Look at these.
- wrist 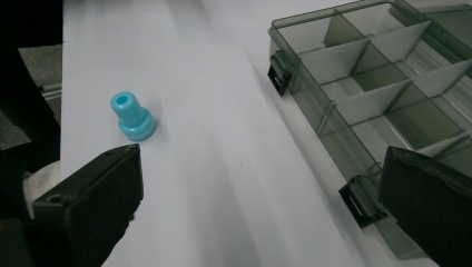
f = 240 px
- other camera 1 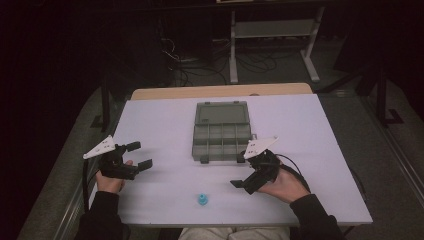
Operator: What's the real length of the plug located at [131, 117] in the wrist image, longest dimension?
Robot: 4.1 centimetres
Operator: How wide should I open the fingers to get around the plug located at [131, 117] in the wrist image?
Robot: 2.2 centimetres
